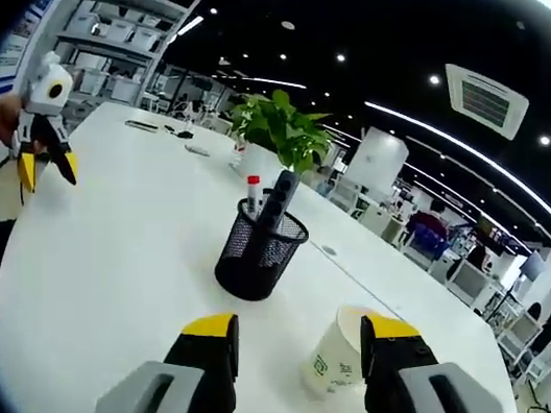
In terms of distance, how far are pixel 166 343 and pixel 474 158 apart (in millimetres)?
5207

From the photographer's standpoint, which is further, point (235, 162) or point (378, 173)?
point (378, 173)

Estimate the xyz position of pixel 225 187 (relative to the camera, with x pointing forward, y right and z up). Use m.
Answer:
(0.594, -0.136, 0.053)

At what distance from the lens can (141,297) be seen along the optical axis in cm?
17.5

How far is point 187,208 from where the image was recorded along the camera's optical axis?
0.388m

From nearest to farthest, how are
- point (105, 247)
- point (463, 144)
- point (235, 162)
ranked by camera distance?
point (105, 247) < point (235, 162) < point (463, 144)

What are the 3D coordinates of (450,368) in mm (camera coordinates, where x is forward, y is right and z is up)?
(39, 55, -52)

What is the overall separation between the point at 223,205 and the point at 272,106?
1.295ft

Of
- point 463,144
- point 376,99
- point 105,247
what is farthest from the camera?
point 376,99

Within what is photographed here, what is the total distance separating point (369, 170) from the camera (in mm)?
4680

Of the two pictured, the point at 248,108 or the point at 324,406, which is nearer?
the point at 324,406

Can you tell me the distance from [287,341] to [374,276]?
1.203ft

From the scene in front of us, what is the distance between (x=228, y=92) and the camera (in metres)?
5.496

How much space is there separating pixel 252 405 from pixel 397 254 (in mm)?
891

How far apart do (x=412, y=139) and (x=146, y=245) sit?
569.2 cm

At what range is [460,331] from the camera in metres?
0.387

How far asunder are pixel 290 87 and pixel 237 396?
5.797m

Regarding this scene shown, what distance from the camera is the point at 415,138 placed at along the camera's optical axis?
4.364 metres

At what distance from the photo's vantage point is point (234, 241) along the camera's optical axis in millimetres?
244

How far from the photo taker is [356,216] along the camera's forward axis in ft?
10.119

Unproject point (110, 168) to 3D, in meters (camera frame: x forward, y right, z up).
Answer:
(0.361, -0.348, 0.084)

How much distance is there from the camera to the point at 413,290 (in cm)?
52.3
